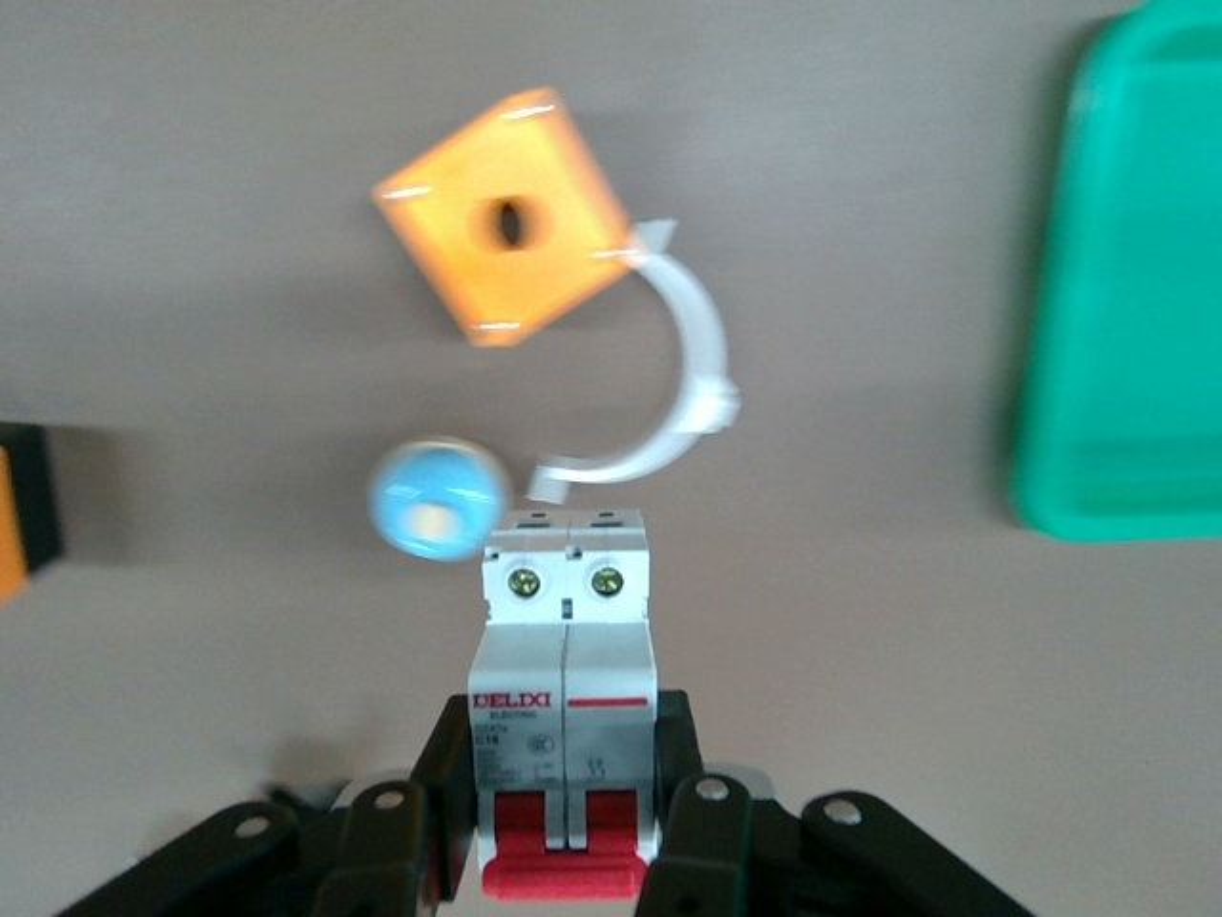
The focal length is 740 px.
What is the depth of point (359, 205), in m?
0.35
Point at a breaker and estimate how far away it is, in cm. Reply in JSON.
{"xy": [562, 688], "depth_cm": 14.2}
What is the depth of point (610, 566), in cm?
16.0
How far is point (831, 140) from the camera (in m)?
0.35
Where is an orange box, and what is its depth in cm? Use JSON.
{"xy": [510, 218], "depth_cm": 30.4}
